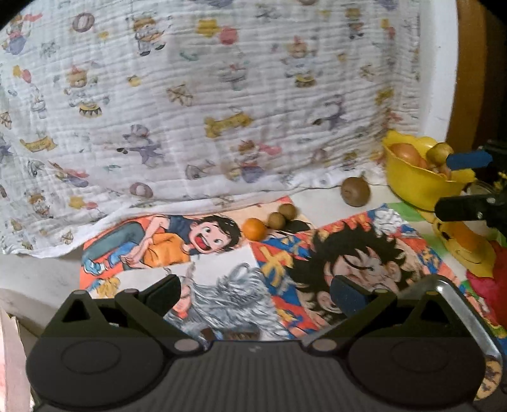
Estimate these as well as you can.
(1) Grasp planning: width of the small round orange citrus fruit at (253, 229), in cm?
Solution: approx. 3.9 cm
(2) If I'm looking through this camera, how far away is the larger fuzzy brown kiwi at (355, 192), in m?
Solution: approx. 0.384 m
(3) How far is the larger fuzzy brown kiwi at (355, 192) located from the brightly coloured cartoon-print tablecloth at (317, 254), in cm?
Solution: approx. 14.4 cm
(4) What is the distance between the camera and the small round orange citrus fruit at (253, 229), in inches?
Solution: approx. 13.3 in
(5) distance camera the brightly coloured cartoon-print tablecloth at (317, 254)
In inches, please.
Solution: approx. 12.7 in
